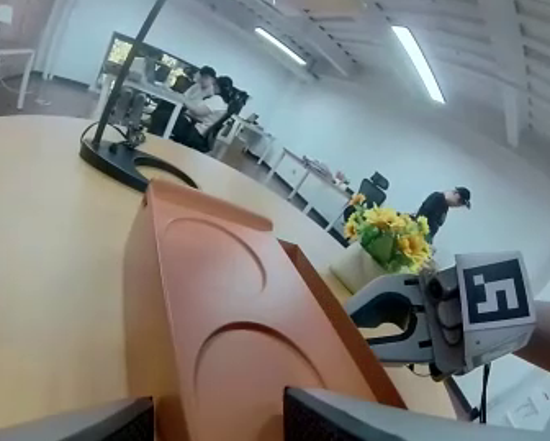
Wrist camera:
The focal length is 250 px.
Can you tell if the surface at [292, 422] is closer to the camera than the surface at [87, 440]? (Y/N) N
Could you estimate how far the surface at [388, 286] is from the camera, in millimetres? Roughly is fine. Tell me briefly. About 241 mm from the camera.
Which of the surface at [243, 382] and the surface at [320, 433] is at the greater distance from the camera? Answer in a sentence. The surface at [243, 382] is further away.
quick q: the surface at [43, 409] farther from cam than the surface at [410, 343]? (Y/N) N
